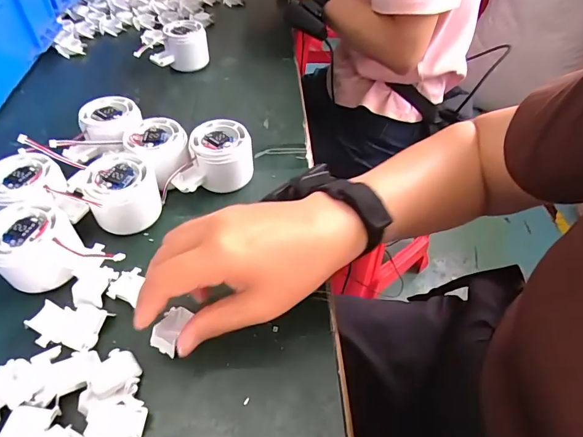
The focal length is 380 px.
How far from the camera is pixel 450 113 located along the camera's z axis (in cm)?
73.2

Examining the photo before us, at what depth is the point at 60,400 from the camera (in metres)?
0.250

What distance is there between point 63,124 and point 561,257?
20.22 inches

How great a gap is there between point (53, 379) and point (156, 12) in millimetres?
608

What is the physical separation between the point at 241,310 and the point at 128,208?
0.146m

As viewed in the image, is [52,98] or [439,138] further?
[52,98]

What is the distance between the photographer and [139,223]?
1.109 feet

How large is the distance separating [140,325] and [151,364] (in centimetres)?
4.1

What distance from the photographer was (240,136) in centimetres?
36.6

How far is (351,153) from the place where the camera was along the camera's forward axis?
0.760m

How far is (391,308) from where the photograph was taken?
0.471 meters

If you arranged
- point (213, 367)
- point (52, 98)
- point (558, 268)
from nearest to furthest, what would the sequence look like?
point (558, 268)
point (213, 367)
point (52, 98)

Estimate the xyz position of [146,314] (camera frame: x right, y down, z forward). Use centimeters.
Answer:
(-9.3, 6.1, 24.4)

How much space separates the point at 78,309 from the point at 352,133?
0.570 m

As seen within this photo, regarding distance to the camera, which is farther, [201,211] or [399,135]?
[399,135]

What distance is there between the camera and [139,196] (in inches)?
12.67

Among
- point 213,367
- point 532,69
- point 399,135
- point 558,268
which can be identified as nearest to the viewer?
point 558,268

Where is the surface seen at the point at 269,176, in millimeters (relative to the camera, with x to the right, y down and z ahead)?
(-23, -44, 400)

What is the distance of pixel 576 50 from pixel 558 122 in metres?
1.686

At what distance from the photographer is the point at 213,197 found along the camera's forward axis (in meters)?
0.379

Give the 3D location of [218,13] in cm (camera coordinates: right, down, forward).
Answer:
(-12.8, -36.0, 66.5)

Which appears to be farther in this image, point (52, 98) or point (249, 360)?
point (52, 98)

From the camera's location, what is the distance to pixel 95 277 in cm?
30.3
